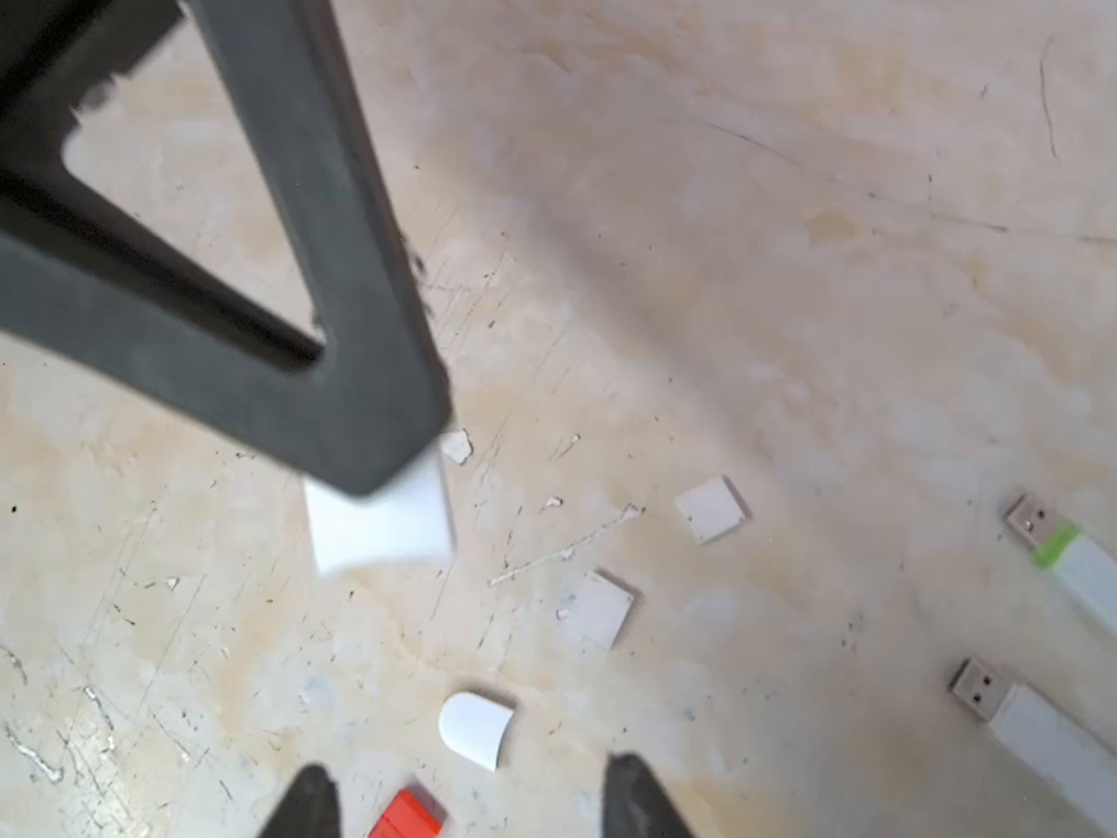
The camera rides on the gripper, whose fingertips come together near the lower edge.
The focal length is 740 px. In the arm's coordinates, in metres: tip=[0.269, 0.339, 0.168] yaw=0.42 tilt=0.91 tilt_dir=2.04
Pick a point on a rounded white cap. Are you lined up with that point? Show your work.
Rounded white cap: pixel (477, 731)
Going straight down, the gripper lands at: (496, 778)
Gap right in the picture ≈ -0.006 m
Gap up in the picture ≈ 0.011 m
Picture right, in the arm's axes = (cos(yaw), sin(yaw)) = (cos(0.42), sin(0.42)) = (0.913, 0.408)
Picture up, in the arm's axes = (-sin(yaw), cos(yaw)) = (-0.408, 0.913)
Move = gap right × picture right + gap up × picture up = -0.006 × (0.913, 0.408) + 0.011 × (-0.408, 0.913) = (-0.010, 0.008) m
Target = tip + move = (0.269, 0.339) + (-0.010, 0.008) = (0.259, 0.347) m
Length of the move = √((-0.010)² + 0.008²) = 0.013 m
Lined up (within 0.02 m)? 0.013 < 0.02, so yes
